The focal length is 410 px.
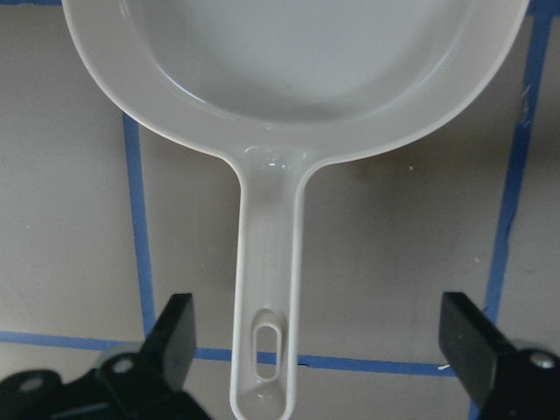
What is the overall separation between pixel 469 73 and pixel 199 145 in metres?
0.140

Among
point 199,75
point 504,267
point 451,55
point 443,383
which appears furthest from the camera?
point 443,383

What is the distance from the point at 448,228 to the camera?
259mm

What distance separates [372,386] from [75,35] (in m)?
0.286

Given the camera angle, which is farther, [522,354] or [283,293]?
[283,293]

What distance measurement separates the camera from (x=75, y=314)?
0.962ft

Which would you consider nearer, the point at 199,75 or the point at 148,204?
the point at 199,75

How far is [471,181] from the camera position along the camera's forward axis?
24.9cm

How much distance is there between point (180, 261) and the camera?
27.7 cm

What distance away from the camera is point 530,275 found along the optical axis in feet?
0.865

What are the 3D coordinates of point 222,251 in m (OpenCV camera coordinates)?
(-0.043, 0.029, 0.273)

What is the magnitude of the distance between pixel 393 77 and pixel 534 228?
130 millimetres

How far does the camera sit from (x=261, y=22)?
0.754 ft

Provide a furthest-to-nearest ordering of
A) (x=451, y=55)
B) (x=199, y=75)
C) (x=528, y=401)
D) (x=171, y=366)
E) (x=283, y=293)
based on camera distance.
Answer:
(x=199, y=75), (x=451, y=55), (x=283, y=293), (x=171, y=366), (x=528, y=401)

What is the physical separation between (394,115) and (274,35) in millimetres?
82

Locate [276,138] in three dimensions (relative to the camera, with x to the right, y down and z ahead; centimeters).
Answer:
(-0.6, -4.0, 23.3)

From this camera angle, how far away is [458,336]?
5.00 inches

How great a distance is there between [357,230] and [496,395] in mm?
174

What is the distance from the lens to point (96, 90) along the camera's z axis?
24.8 centimetres

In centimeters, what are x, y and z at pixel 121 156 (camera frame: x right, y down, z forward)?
(-10.5, -3.3, 25.9)

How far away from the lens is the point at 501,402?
0.291 ft

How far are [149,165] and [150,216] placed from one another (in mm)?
34
